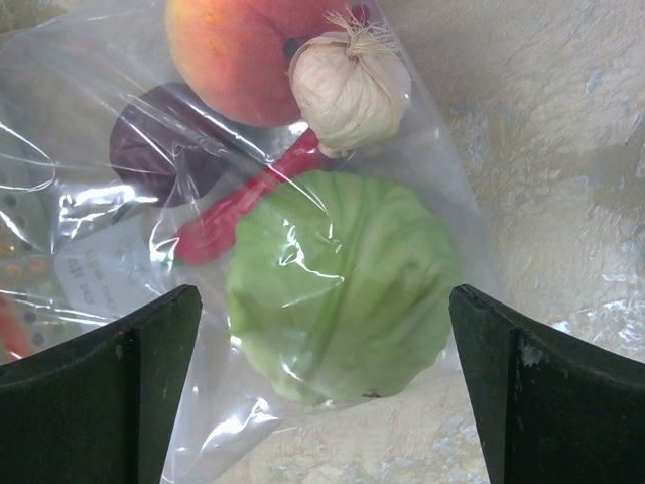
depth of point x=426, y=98 ~206 millimetres
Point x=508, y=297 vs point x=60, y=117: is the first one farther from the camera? no
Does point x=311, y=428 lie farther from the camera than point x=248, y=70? yes
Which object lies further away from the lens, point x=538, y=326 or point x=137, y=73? point x=137, y=73
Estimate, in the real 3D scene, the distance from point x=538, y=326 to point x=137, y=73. ~238 millimetres
